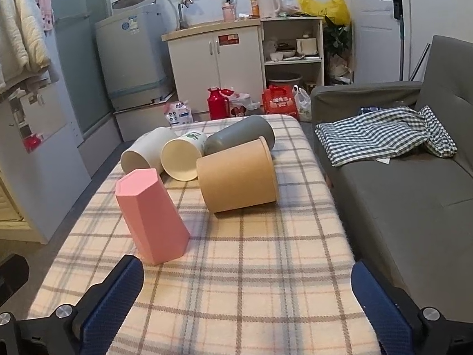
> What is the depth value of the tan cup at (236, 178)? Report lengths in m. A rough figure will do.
Close to 0.29m.
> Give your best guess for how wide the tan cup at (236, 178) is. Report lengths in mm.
My estimate is 87mm.
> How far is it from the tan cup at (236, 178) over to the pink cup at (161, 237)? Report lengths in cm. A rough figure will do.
I'd say 11cm.
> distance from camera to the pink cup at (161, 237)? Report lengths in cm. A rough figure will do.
The camera is 25cm from the pink cup at (161, 237).
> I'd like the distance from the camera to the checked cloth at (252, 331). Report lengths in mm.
The checked cloth at (252, 331) sits about 196mm away.
